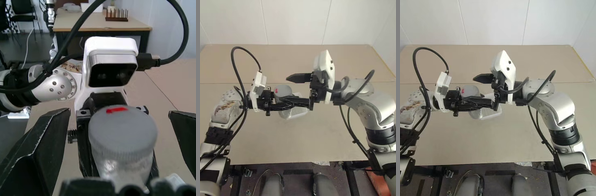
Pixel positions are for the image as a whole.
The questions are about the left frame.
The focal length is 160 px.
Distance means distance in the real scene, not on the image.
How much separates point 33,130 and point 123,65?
0.287 ft

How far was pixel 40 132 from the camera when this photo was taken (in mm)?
68

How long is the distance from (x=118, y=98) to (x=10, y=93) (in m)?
0.146

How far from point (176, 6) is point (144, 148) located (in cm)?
15.5

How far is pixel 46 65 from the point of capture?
0.194m

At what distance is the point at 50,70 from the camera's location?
16.1 cm

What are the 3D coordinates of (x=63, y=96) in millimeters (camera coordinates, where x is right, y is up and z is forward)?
(-53, 2, 251)

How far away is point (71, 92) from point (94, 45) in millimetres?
131

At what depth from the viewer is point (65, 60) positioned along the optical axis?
18.7cm

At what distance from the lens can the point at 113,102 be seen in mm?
158

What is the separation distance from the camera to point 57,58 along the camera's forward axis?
0.152 meters

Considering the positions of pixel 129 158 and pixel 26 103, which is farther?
pixel 26 103

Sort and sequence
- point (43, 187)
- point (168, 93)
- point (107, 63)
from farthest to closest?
point (168, 93)
point (107, 63)
point (43, 187)

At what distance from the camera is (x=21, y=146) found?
0.207 ft

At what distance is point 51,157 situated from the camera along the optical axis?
7.2 cm

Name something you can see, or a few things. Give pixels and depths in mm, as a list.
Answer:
- lid (122, 130): 98 mm

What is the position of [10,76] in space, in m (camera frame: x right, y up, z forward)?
(-0.128, 0.031, 0.244)

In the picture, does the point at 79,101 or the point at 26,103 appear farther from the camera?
the point at 26,103
